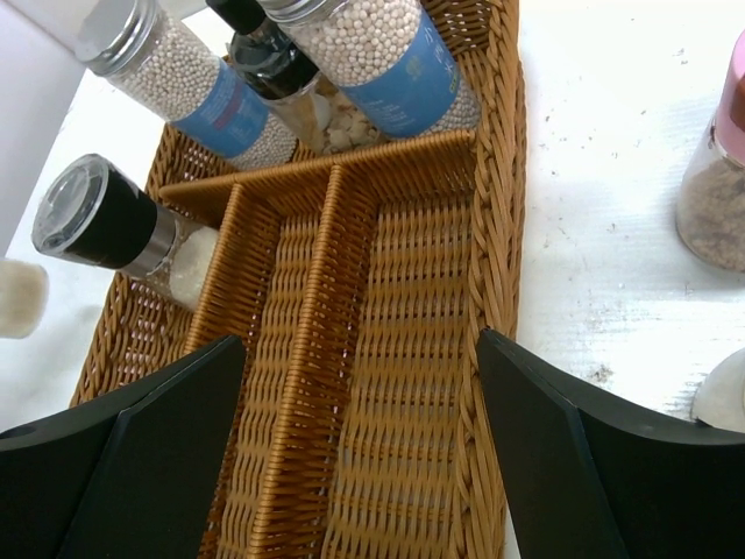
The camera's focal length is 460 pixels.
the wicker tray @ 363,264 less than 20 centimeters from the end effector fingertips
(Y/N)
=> Y
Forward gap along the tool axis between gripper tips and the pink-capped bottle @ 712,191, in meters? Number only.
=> 0.062
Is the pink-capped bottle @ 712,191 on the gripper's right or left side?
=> right
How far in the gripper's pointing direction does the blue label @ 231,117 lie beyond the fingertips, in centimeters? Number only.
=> 21.7
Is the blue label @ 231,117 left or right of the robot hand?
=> left
